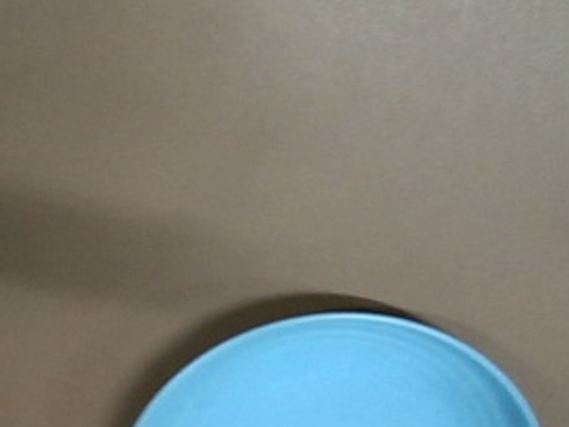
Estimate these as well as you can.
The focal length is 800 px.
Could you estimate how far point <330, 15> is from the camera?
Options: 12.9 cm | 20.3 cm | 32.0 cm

32.0 cm

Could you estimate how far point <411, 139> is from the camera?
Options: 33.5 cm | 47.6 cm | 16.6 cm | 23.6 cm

33.5 cm

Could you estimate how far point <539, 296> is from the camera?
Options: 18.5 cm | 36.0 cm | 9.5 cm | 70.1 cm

36.0 cm

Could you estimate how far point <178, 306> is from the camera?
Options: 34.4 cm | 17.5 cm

34.4 cm

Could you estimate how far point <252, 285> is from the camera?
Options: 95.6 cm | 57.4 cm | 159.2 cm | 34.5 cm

34.5 cm

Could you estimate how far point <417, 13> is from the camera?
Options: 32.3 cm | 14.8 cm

32.3 cm

